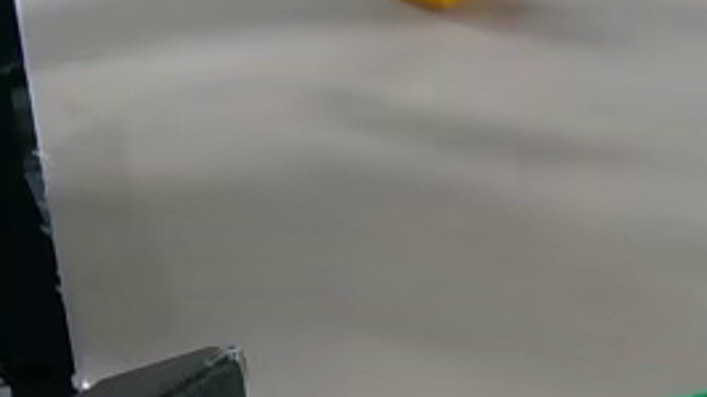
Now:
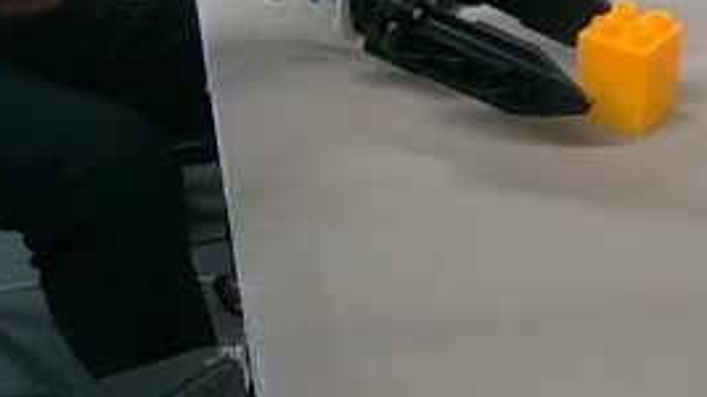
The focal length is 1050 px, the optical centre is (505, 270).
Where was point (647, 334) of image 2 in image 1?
[441, 184]
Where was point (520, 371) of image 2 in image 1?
[317, 220]
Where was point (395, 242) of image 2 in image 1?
[199, 109]
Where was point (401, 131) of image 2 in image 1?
[208, 6]
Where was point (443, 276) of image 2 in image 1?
[246, 138]
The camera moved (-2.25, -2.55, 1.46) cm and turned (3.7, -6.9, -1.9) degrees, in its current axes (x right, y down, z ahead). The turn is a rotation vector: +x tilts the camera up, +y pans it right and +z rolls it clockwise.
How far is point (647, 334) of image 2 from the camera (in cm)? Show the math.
Match in image 1: (441, 184)
Lens distortion: small
Corrected for the turn = (441, 184) rotated by (-3.7, 6.9, 1.9) degrees = (569, 252)
Shift in y = 252 - 334 = -82 px
Pixels from centre = 252 - 270 = -18 px
Depth = (focal length · move down - pixels from centre · move ahead) / shift = (1050 · (-2.55) - (-18) · 1.46) / (-82) = (-2677.5 - (-26.28)) / (-82) = -2651.22 / (-82) = 32.3 cm
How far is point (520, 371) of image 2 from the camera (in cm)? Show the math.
Match in image 1: (317, 220)
Lens distortion: small
Corrected for the turn = (317, 220) rotated by (-3.7, 6.9, 1.9) degrees = (446, 284)
Shift in y = 284 - 371 = -87 px
Pixels from centre = 284 - 270 = 14 px
Depth = (focal length · move down - pixels from centre · move ahead) / shift = (1050 · (-2.55) - 14 · 1.46) / (-87) = (-2677.5 - 20.44) / (-87) = -2697.94 / (-87) = 31.0 cm
